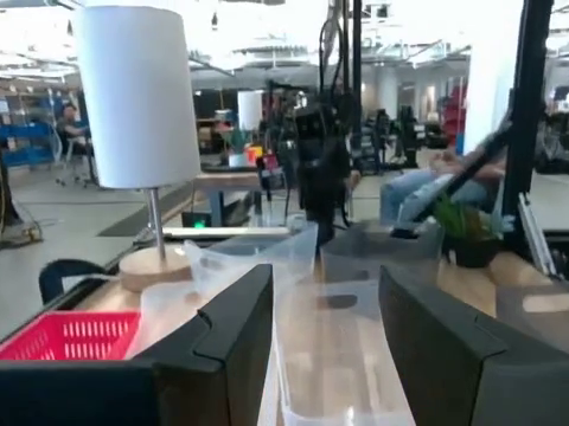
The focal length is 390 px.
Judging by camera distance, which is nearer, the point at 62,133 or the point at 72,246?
the point at 72,246

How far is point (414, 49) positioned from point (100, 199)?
13.220 ft

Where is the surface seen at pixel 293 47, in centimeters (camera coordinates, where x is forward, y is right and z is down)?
(423.4, 10.1, -182.1)

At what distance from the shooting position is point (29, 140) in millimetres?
4661

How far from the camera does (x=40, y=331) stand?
413 millimetres

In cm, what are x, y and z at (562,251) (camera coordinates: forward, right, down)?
(70.2, 52.6, 7.3)

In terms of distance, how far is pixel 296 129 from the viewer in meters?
0.600

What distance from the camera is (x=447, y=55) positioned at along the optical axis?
4135 mm

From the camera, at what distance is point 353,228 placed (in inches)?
25.68

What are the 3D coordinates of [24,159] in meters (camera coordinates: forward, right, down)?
(4.664, -3.112, -0.644)

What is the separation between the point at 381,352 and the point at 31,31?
555.9 cm

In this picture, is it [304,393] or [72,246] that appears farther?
[72,246]

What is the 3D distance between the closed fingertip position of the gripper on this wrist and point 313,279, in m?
0.528

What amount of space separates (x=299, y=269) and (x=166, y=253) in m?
0.232

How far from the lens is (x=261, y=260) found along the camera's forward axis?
55.9cm

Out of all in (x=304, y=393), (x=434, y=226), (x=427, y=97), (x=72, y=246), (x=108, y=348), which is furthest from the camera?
(x=427, y=97)

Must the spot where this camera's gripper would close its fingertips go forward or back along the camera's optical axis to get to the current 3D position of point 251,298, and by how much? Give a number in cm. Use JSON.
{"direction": "back", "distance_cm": 2.8}

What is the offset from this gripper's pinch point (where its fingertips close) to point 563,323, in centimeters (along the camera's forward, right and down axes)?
(29.0, 28.8, 10.0)

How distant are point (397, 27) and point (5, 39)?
14.551 feet

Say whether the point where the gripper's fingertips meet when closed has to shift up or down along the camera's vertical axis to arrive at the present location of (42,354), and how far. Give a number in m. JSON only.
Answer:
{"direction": "down", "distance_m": 0.132}

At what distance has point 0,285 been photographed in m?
2.642

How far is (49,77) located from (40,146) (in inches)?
32.45

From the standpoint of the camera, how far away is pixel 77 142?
4.833 meters

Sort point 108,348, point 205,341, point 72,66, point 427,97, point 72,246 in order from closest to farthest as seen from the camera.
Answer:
point 205,341
point 108,348
point 72,246
point 427,97
point 72,66

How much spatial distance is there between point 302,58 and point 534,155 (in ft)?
12.920

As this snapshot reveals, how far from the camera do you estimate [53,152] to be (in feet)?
15.531
